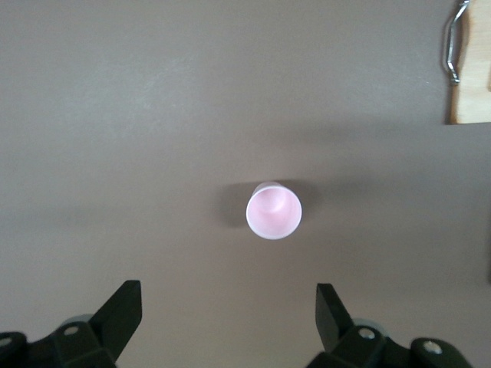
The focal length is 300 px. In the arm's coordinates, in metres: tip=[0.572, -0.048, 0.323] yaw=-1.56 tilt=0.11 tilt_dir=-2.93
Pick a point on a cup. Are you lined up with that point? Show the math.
Cup: at (274, 211)
Going straight down, the gripper lands at: (236, 185)
Gap right in the image ≈ 0.060 m
Gap up in the image ≈ -0.041 m
Image right, in the arm's axes = (cos(yaw), sin(yaw)) = (cos(-1.56), sin(-1.56)) = (0.011, -1.000)
Image up, in the arm's axes = (-sin(yaw), cos(yaw)) = (1.000, 0.011)
Move = gap right × image right + gap up × image up = 0.060 × (0.011, -1.000) + (-0.041) × (1.000, 0.011) = (-0.040, -0.060) m
Target = tip + move = (0.572, -0.048) + (-0.040, -0.060) = (0.532, -0.108) m
Length of the move = √((-0.040)² + (-0.060)²) = 0.072 m
Lined up (within 0.02 m)? 0.072 ≥ 0.02, so no
